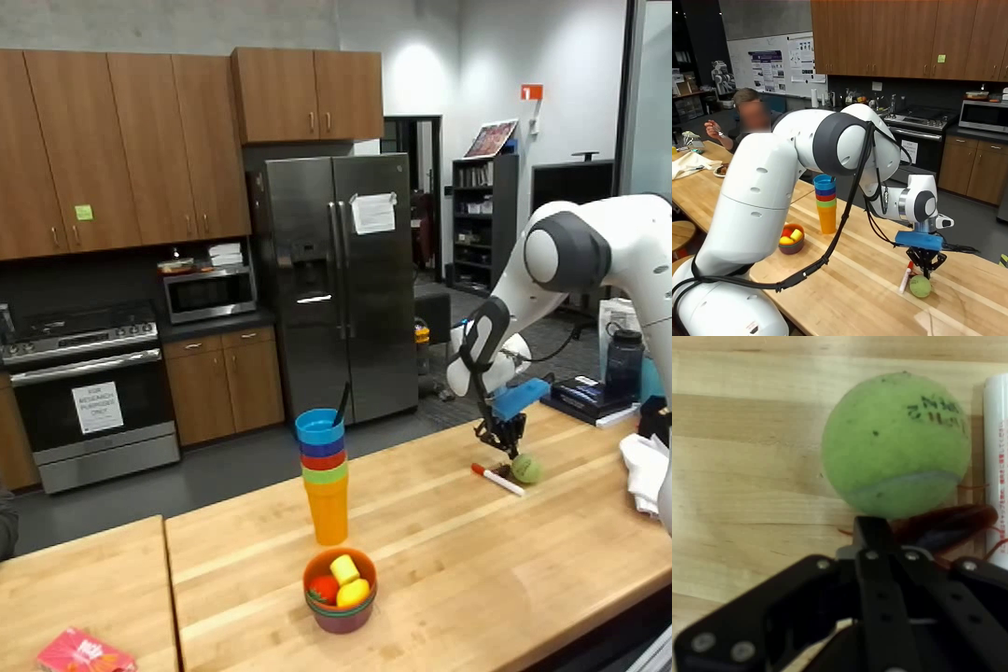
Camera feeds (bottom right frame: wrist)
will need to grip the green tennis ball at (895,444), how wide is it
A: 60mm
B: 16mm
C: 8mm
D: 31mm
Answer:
A
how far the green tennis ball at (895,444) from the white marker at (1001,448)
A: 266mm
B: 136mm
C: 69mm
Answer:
C
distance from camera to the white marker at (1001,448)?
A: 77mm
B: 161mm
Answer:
B
